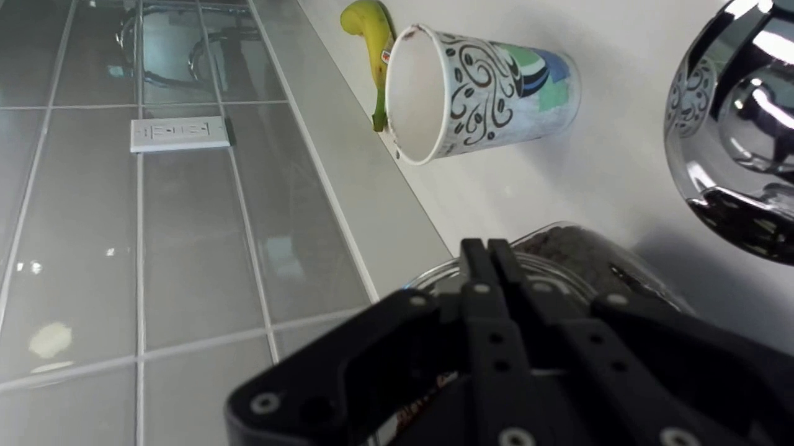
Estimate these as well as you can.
Query: 100 mm: is the paper cup wider than that?
(A) Yes
(B) No
Result: B
Query: what depth is the banana at
(A) 183 mm
(B) 327 mm
(C) 581 mm
(D) 103 mm
Result: C
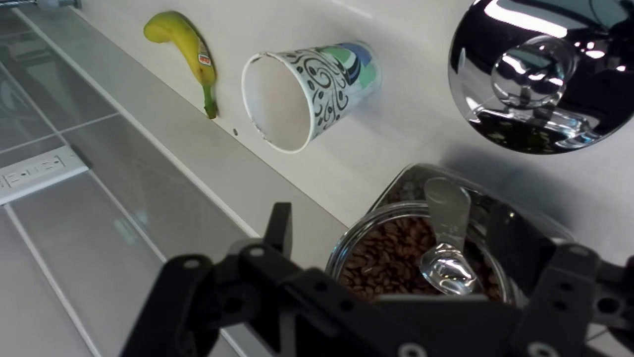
Query: 100 mm: is the cup wider than that?
(A) No
(B) Yes
Result: A
Query: what depth is the cup at
(A) 169 mm
(B) 280 mm
(C) 102 mm
(D) 464 mm
Result: B
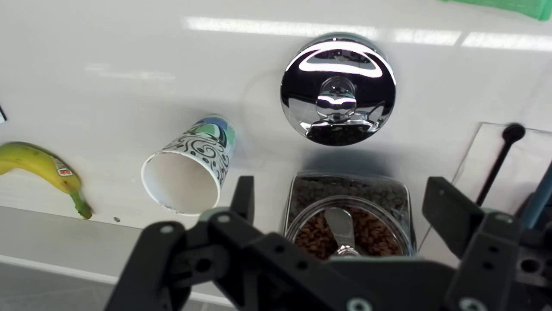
Query: what depth is the paper cup at
(A) 194 mm
(B) 777 mm
(C) 388 mm
(D) 97 mm
Result: C
